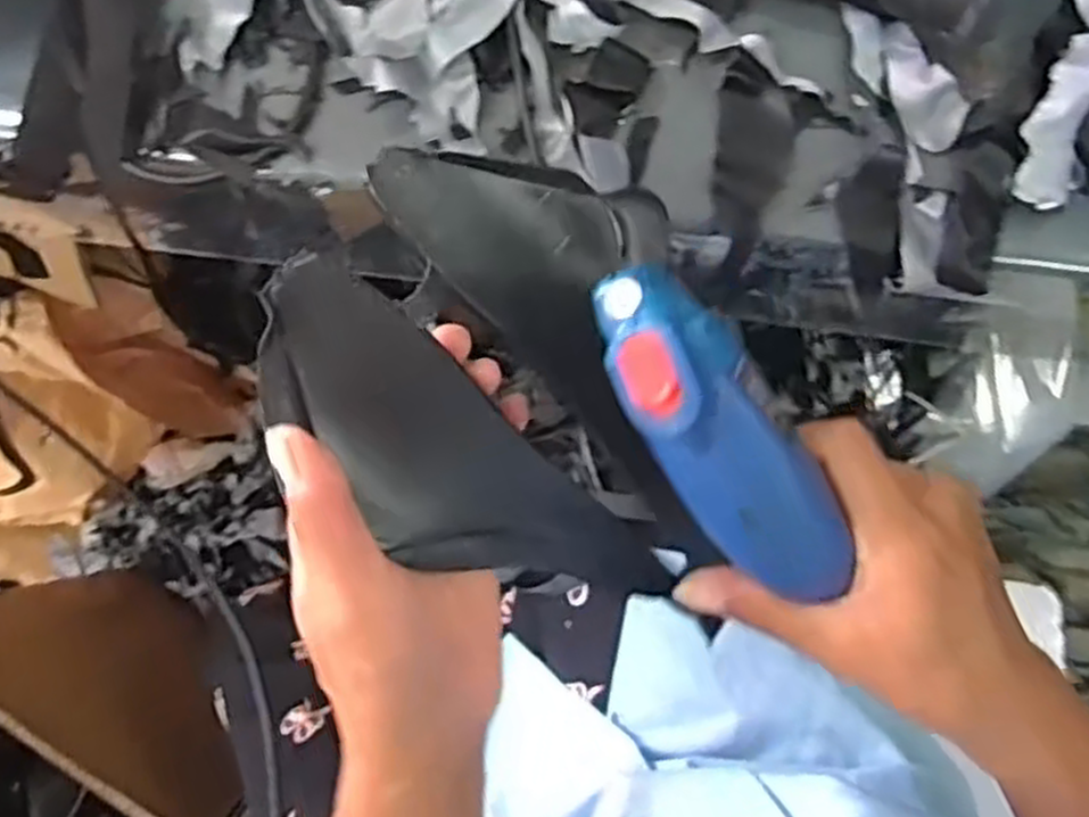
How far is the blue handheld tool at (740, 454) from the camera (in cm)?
28.8
